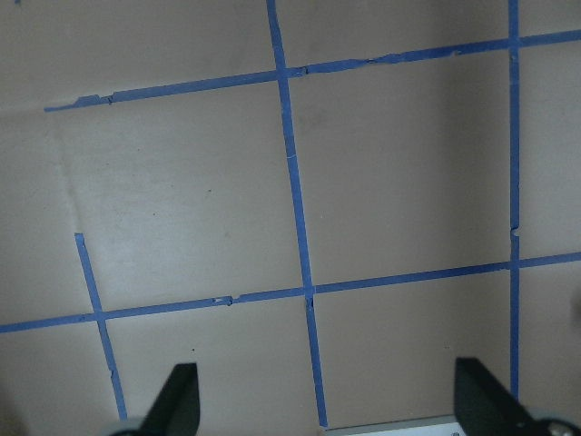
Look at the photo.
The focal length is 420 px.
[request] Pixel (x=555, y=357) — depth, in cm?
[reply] 51.6 centimeters
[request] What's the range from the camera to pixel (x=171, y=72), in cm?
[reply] 43.0 centimeters
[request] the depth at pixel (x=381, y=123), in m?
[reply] 0.445 meters
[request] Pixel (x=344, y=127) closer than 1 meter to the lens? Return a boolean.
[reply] true
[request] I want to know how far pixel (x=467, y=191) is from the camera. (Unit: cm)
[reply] 46.4 centimeters
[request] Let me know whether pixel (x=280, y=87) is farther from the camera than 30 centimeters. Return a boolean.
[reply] true
